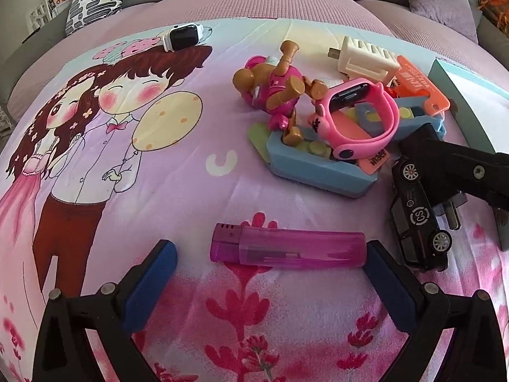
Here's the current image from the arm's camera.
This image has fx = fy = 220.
Q: Shifting my gaze from the translucent purple lighter to the car in this shot, do my eyes move right or left? Format: JSON
A: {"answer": "right"}
Q: If y coordinates were measured upward from the bottom edge of the photo, which of the car or the white smartwatch would have the smaller y? Format: JSON
A: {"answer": "the car"}
Q: Seen from the camera, in which direction would pushing the white smartwatch sideways first bring it nearer to the car: left or right? Format: JSON
A: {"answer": "right"}
Q: Which direction should the white smartwatch be pushed, toward the camera or away from the camera, so it ends up the same distance from the lens as the translucent purple lighter? Format: JSON
A: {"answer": "toward the camera"}
Q: Using a depth slice that isolates whichever of the white smartwatch and the car is nearer, would the slice exclude the car? Format: JSON
A: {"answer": "no"}
Q: From the camera's view, which of left or right makes the statement 'the white smartwatch lies to the ___ of the translucent purple lighter' true? Format: JSON
A: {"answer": "left"}
